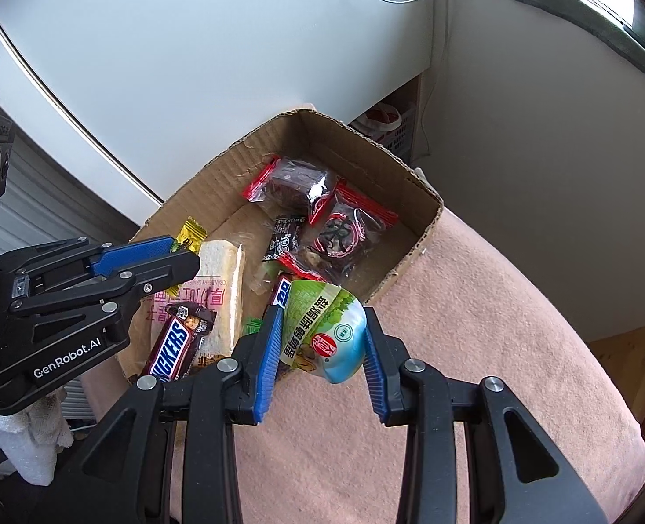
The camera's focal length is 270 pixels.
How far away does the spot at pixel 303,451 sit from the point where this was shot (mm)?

It's 177 millimetres away.

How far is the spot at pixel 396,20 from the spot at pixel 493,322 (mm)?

It's about 483 millimetres.

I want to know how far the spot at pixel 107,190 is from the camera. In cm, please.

Maybe 22 centimetres.

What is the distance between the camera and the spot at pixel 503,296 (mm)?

Maybe 189 millimetres.

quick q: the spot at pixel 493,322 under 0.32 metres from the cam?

yes

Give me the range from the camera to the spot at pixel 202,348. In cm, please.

Approximately 17 centimetres.

